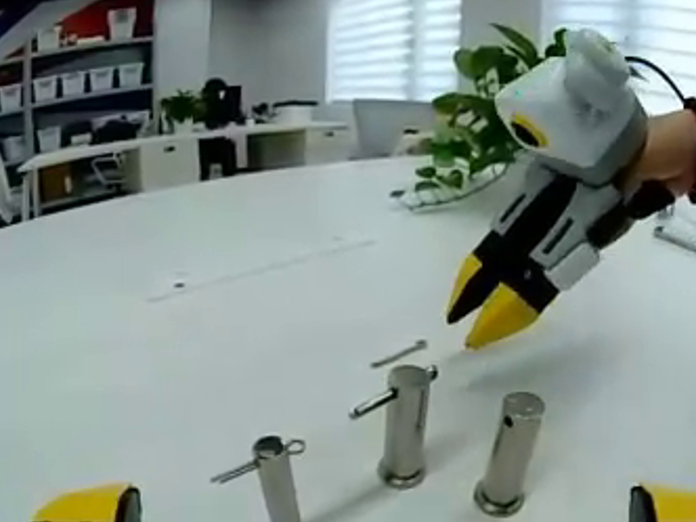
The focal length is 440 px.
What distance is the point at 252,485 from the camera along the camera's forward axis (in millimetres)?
207

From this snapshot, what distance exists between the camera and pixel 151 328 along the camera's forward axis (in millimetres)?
362

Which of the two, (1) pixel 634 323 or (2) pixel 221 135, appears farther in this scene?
(2) pixel 221 135

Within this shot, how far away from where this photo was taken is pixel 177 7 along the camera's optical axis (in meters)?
4.580

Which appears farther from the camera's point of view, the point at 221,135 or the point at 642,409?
the point at 221,135

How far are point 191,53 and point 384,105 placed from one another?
4205mm

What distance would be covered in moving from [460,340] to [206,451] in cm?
21.4

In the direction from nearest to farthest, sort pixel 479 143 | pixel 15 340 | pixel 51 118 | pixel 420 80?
pixel 15 340
pixel 479 143
pixel 420 80
pixel 51 118

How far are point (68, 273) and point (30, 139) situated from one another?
4813mm

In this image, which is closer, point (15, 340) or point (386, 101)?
point (15, 340)

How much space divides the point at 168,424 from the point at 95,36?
5.613 metres

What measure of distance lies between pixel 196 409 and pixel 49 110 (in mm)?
5203

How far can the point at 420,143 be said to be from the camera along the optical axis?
168.3 cm

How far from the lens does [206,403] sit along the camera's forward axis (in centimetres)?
27.1

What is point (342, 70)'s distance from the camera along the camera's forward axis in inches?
164.91

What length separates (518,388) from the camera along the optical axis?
0.926 ft

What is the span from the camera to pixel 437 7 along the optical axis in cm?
304.1

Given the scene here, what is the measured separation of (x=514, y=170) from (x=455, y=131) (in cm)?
13.4

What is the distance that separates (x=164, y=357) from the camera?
1.055 ft

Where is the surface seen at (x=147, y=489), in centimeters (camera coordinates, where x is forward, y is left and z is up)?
(19.8, 11.0, -12.0)

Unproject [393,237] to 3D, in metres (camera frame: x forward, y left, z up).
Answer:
(0.597, -0.061, 0.031)

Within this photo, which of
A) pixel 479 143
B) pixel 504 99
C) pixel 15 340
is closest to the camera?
pixel 504 99

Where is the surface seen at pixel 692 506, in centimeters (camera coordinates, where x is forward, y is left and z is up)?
(6.7, -7.9, -5.5)
